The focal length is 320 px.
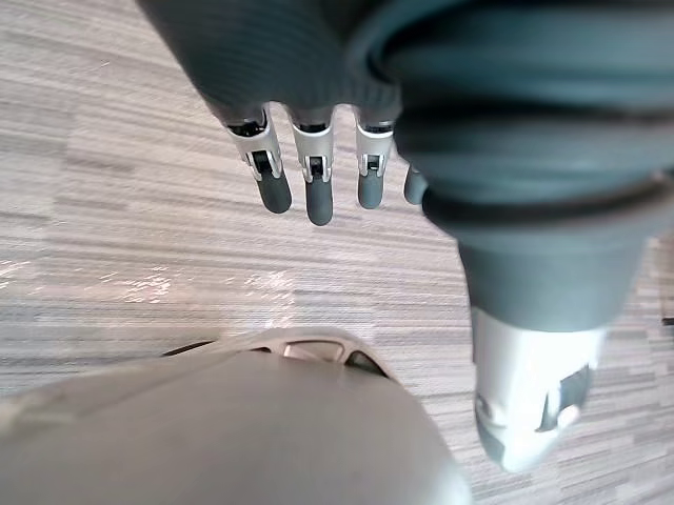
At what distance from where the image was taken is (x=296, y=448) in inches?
5.56

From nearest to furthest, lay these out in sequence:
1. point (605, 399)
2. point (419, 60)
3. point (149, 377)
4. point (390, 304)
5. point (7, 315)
point (419, 60) → point (149, 377) → point (7, 315) → point (390, 304) → point (605, 399)

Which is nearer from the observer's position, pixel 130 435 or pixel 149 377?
pixel 130 435

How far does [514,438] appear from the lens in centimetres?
8.3

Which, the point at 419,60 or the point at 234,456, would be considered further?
the point at 234,456

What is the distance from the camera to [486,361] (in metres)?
0.09

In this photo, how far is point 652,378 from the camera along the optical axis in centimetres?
96.6

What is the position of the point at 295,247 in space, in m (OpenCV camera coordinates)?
(-0.093, -0.025, 0.585)

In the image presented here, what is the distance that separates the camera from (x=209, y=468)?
0.420 ft

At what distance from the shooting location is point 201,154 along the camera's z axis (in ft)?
1.80

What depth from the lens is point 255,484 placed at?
125mm

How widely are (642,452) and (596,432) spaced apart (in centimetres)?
22.1

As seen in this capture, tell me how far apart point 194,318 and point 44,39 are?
499mm

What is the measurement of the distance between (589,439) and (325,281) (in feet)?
2.64

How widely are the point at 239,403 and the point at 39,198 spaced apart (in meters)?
0.50

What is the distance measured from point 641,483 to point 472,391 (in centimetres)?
66.4

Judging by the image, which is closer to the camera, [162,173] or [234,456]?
[234,456]

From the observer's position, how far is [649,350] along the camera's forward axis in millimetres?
988

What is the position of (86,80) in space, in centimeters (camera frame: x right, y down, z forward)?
(-41.2, -28.7, 50.2)

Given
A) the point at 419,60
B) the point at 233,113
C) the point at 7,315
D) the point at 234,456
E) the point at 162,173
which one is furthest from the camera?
the point at 162,173

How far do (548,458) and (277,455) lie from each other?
34.15 inches

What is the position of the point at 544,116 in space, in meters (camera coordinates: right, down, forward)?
(0.028, -0.020, 0.044)

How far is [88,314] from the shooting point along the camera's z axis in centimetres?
44.8
